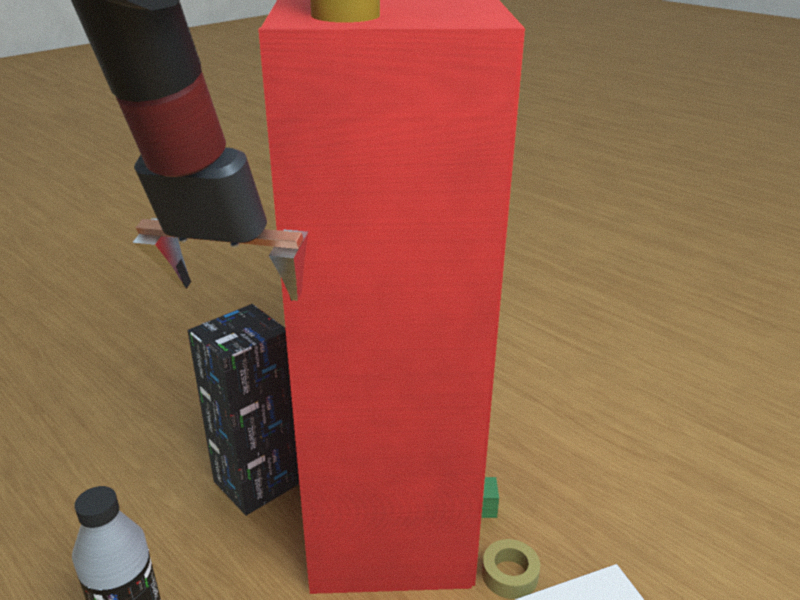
dist the bottle located at [111, 551] to the box located at [246, 405] = 182 millimeters
the bottle located at [111, 551] observed depth = 561 millimeters
depth to the box located at [246, 405] = 701 millimeters
the spot at pixel [375, 507] depth value = 629 millimeters
depth to the spot at pixel [82, 517] = 547 millimeters
deeper of the spot at pixel [74, 112] and the spot at pixel [316, 299] = The spot at pixel [74, 112]
